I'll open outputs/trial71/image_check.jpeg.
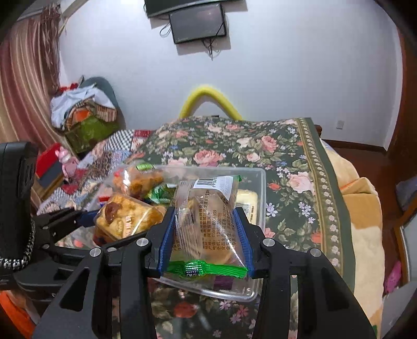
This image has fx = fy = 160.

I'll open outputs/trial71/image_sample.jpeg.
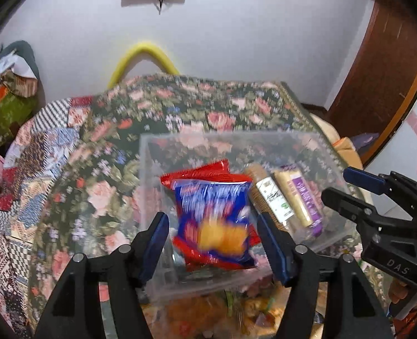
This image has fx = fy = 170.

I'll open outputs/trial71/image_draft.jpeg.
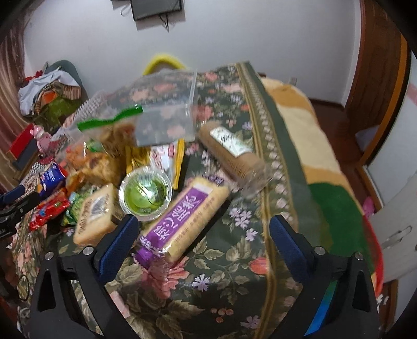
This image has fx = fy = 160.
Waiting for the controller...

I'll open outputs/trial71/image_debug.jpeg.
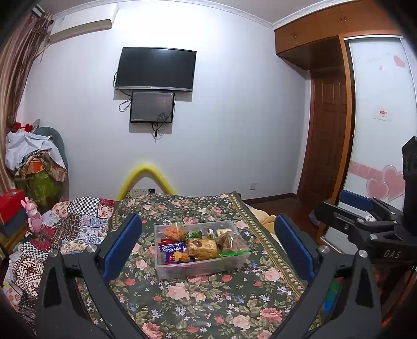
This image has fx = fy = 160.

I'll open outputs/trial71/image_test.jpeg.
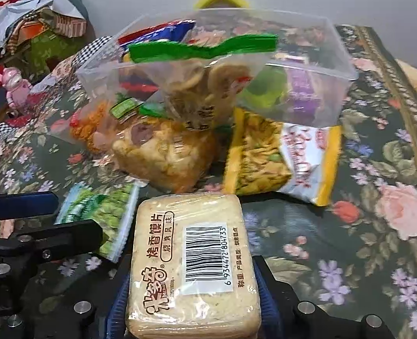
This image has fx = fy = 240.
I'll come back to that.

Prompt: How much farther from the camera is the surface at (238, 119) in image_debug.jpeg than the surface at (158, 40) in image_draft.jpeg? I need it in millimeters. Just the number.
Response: 697

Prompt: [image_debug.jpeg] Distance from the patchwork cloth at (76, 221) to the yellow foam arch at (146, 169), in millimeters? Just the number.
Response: 876

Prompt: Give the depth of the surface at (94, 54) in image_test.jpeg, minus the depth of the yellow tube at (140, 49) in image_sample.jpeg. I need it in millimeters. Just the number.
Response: -662

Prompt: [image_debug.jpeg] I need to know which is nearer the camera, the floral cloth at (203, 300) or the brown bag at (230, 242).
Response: floral cloth

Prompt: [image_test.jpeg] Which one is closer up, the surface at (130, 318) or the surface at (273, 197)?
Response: surface at (130, 318)

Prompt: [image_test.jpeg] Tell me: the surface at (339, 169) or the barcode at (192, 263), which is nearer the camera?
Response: barcode at (192, 263)

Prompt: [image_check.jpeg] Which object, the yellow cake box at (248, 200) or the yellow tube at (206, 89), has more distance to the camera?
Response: yellow tube

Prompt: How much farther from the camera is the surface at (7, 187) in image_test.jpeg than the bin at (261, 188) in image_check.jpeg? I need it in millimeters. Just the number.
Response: 33

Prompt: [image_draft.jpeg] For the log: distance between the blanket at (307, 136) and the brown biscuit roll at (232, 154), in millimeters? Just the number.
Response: 176

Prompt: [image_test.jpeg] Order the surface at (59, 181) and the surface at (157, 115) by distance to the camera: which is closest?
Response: surface at (157, 115)

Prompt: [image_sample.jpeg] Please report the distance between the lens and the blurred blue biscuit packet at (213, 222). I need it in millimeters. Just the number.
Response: 141

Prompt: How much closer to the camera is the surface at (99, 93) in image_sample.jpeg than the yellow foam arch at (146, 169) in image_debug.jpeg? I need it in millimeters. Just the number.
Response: 430

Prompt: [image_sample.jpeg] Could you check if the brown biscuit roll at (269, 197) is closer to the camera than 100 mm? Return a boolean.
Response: False

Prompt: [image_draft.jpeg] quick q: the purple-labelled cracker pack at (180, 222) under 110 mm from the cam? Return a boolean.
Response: False

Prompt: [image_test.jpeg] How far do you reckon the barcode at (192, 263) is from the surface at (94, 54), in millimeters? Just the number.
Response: 245

